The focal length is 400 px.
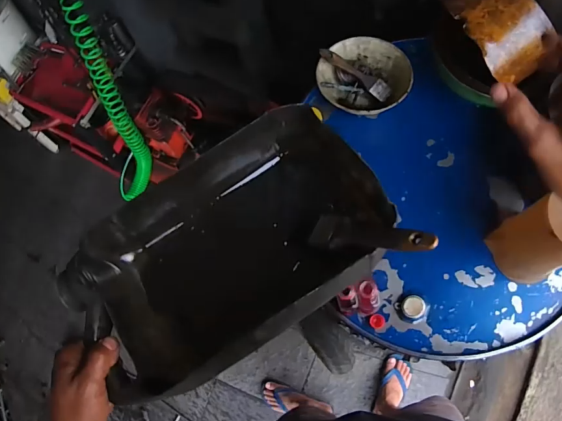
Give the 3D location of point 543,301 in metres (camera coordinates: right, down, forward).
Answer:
(0.394, 0.155, 0.512)

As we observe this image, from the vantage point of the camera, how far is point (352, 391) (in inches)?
49.58

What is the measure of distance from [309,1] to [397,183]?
433 millimetres

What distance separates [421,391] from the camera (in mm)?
1225

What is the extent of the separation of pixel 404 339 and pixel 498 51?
0.418 metres

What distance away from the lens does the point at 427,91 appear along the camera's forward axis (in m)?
0.664

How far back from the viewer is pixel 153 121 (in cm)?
110.9

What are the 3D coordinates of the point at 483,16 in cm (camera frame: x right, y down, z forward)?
(25.1, -24.6, 41.7)

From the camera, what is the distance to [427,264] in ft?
1.853

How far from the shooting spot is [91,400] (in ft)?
0.994

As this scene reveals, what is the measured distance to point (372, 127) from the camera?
2.132ft

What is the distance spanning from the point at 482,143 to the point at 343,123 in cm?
24.2

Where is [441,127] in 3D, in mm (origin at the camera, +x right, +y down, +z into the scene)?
(273, -140, 635)

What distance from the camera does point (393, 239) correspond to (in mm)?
320

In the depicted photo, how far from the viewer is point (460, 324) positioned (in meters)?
0.529
